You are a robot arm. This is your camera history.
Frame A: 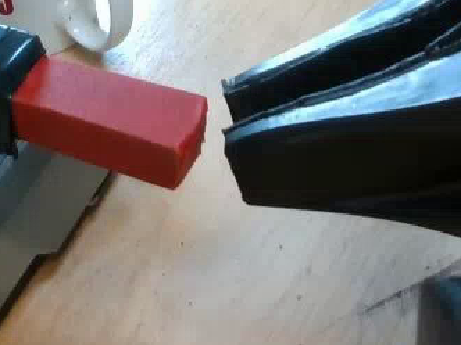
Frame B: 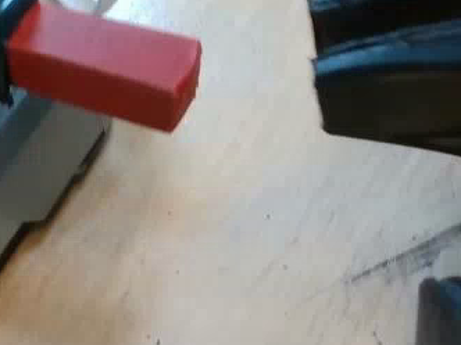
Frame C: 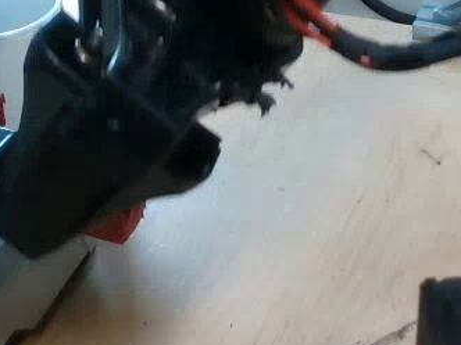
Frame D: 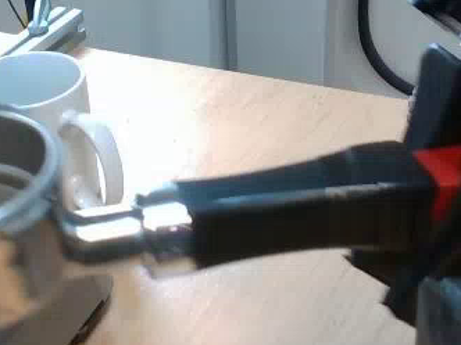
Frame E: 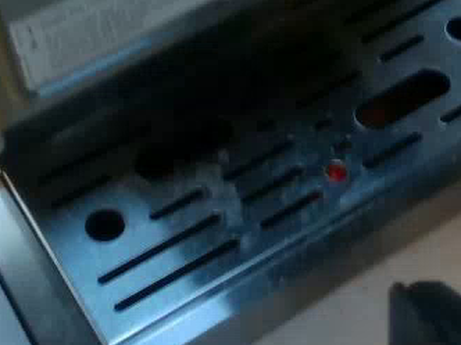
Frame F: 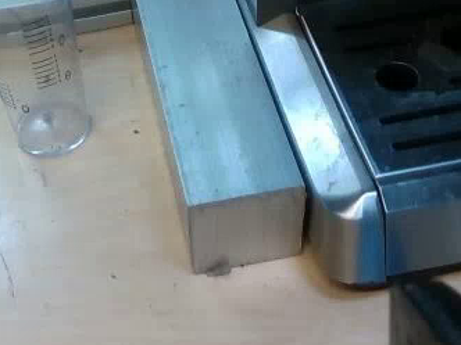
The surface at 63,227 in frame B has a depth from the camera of 360mm.
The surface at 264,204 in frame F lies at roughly 357mm from the camera.
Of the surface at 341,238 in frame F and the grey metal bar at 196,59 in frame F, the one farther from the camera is the grey metal bar at 196,59 in frame F.
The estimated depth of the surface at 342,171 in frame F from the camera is 354mm.
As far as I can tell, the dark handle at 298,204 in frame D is 237mm from the camera.
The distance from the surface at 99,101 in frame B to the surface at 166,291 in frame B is 153mm.
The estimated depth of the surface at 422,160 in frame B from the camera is 391mm.
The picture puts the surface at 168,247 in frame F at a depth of 397mm.
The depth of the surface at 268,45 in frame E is 457mm.
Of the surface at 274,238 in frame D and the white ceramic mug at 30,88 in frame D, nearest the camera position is the surface at 274,238 in frame D.
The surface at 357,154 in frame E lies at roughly 422mm from the camera.
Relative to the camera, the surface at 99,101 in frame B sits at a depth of 202mm.
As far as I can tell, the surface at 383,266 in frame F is 360mm from the camera.
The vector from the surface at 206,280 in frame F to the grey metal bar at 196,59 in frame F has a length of 107mm.
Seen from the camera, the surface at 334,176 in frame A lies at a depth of 193mm.
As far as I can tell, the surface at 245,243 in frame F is 375mm from the camera.
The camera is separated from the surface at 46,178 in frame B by 338mm.
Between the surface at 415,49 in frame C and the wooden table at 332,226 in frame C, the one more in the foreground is the surface at 415,49 in frame C.
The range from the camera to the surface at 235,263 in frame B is 350mm.
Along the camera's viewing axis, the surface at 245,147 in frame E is 422mm out.
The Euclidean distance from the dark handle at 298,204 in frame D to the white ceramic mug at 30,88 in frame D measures 388mm.
